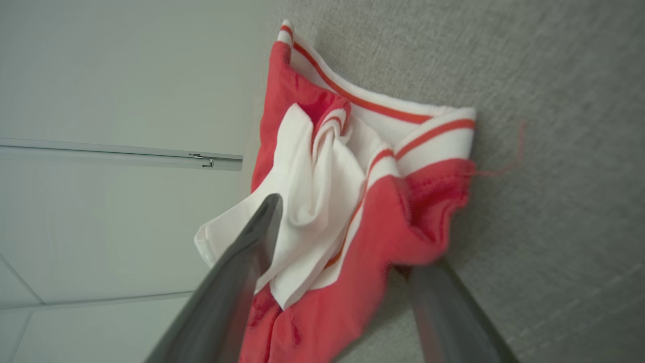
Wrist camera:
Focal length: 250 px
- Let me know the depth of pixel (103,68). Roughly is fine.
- 575 mm
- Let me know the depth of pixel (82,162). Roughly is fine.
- 703 mm
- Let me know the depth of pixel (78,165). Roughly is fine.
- 702 mm
